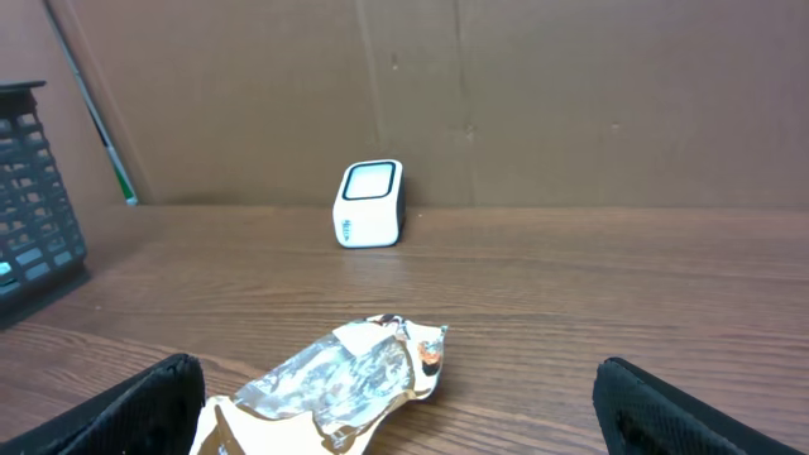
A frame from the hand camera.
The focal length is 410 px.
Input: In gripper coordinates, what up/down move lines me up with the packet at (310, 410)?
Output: down: 16.7 centimeters
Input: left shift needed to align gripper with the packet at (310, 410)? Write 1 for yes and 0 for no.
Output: 1
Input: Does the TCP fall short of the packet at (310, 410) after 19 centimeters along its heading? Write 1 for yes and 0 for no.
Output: 0
